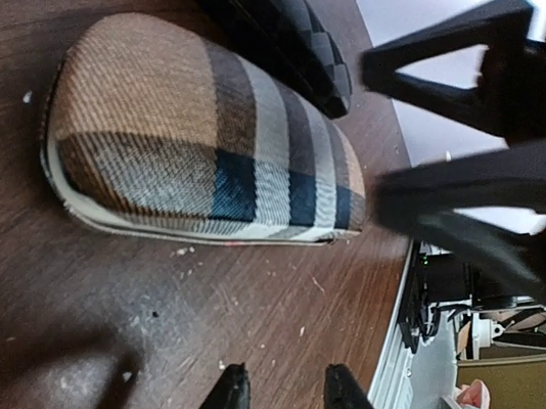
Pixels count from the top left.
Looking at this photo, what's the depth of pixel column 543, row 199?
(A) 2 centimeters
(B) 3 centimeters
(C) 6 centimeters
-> (C)
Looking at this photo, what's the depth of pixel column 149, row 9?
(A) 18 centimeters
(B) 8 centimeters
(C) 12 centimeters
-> (C)
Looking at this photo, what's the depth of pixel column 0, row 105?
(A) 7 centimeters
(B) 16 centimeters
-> (A)
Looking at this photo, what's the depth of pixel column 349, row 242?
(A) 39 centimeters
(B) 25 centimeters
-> (B)
